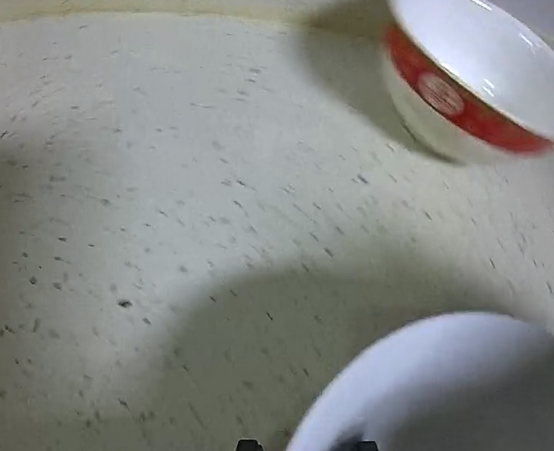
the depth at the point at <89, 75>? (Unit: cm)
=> The depth is 19 cm.
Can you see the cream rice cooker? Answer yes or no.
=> No
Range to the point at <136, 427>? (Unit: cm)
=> Roughly 12 cm from the viewpoint.
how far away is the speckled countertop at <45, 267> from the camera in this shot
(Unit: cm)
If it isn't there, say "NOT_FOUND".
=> That's 14 cm.
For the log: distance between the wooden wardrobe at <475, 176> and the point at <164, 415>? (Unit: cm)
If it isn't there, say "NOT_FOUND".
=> NOT_FOUND
